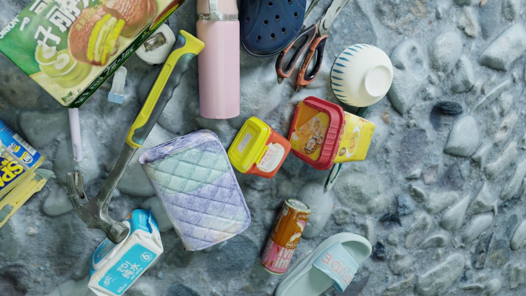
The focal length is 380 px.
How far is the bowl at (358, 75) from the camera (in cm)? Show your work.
Endpoints: (361, 43), (361, 107)
Real size ≈ 11.7 cm
Size in pixels = 107 − 43 = 64 px
Depth = focal length × real size ÷ size in pixels = 380 × 11.7 ÷ 64 = 69.5 cm
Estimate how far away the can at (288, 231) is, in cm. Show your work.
Endpoints: (299, 201), (269, 272)
Real size ≈ 15.5 cm
Size in pixels = √((299 − 269)² + (272 − 201)²) = 77 px
Depth = focal length × real size ÷ size in pixels = 380 × 15.5 ÷ 77 = 76.5 cm
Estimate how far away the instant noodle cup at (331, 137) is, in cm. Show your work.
Endpoints: (291, 123), (367, 151)
Real size ≈ 14.7 cm
Size in pixels = √((367 − 291)² + (151 − 123)²) = 81 px
Depth = focal length × real size ÷ size in pixels = 380 × 14.7 ÷ 81 = 69.0 cm
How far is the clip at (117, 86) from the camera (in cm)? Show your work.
Endpoints: (121, 66), (117, 103)
Real size ≈ 5.6 cm
Size in pixels = √((121 − 117)² + (103 − 66)²) = 37 px
Depth = focal length × real size ÷ size in pixels = 380 × 5.6 ÷ 37 = 57.5 cm
